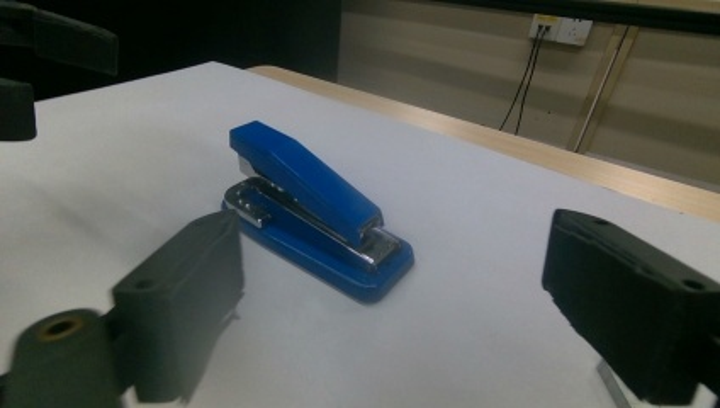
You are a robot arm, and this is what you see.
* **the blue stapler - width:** 5.9 cm.
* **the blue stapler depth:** 22.2 cm.
